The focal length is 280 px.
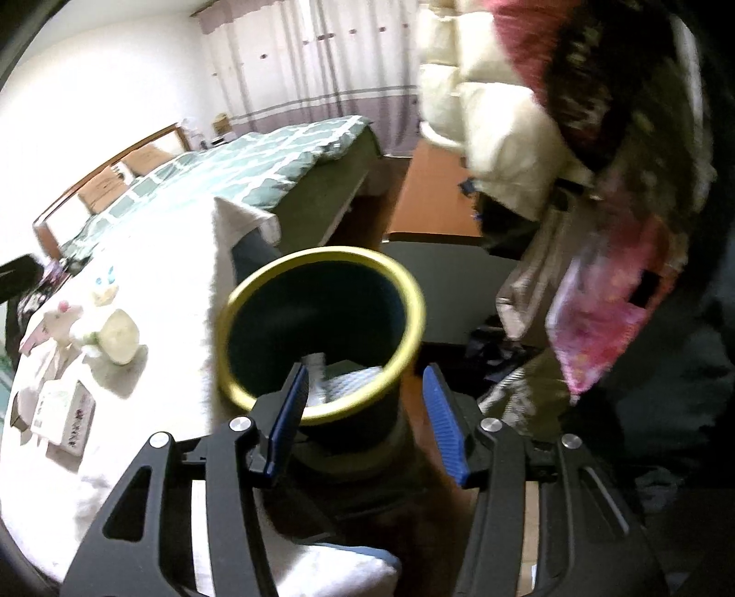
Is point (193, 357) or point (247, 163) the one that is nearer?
point (193, 357)

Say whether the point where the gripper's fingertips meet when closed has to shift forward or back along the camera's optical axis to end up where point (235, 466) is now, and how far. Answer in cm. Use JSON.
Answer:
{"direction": "back", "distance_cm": 7.3}

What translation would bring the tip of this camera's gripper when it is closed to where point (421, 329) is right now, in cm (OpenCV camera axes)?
(5.0, -0.9, 12.5)

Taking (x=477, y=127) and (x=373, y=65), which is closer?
(x=477, y=127)

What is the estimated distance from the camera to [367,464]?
0.40 metres

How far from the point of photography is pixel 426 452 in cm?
74.6

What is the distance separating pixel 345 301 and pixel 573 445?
35.0 cm

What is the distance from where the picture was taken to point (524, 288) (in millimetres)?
265

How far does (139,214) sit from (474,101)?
1798 millimetres

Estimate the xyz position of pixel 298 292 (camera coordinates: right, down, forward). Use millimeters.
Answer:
(-92, -11, 384)

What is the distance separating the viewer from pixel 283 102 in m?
2.41

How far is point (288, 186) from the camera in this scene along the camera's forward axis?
96.9 cm

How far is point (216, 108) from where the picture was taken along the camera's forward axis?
2498 millimetres

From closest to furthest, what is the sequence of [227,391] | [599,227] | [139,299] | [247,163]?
[599,227] → [227,391] → [139,299] → [247,163]

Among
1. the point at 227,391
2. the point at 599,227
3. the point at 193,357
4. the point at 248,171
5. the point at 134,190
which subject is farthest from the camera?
the point at 134,190

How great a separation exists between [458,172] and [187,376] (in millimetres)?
911

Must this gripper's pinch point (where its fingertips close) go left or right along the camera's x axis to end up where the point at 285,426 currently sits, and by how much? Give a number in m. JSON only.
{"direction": "left", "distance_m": 0.026}

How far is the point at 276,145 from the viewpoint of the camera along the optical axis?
149.1 cm

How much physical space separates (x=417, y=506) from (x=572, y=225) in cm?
78.4

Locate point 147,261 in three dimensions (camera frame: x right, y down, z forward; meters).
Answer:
(-0.341, -0.062, 0.344)

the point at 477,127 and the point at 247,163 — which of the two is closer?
the point at 477,127

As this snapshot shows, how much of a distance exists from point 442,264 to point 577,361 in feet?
1.49

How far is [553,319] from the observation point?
0.21m

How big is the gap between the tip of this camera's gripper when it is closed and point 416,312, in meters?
0.15

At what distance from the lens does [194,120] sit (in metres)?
2.31

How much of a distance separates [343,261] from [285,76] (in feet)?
10.03

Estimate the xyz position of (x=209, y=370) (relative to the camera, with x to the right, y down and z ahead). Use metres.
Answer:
(-0.131, 0.059, 0.206)
